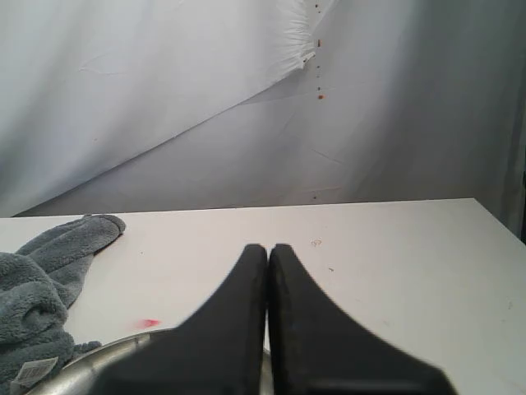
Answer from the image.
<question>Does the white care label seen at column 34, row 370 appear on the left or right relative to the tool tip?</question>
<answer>Left, no doubt.</answer>
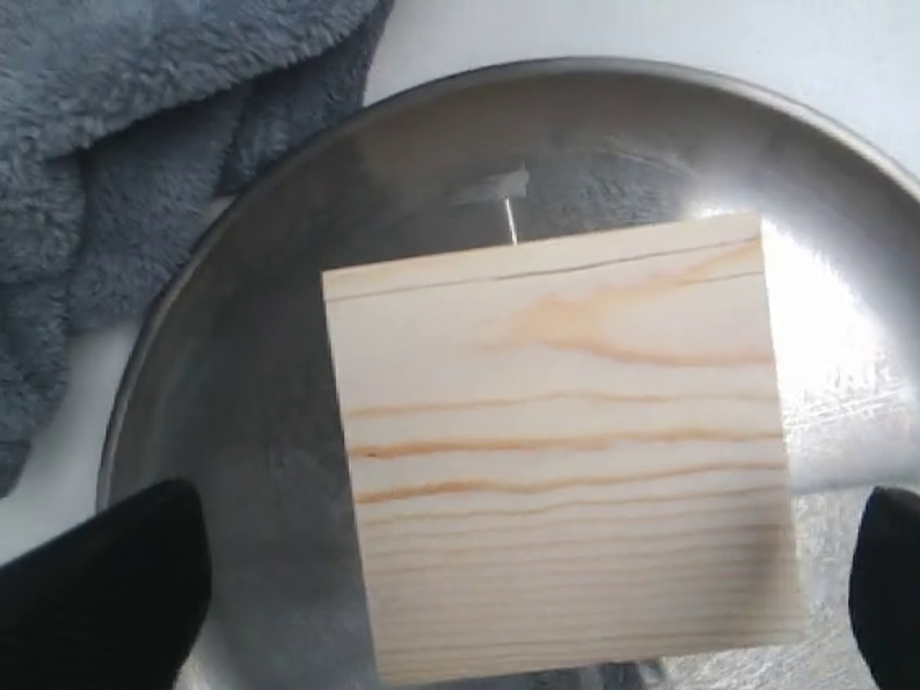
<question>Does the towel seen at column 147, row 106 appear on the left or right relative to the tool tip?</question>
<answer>Left, no doubt.</answer>
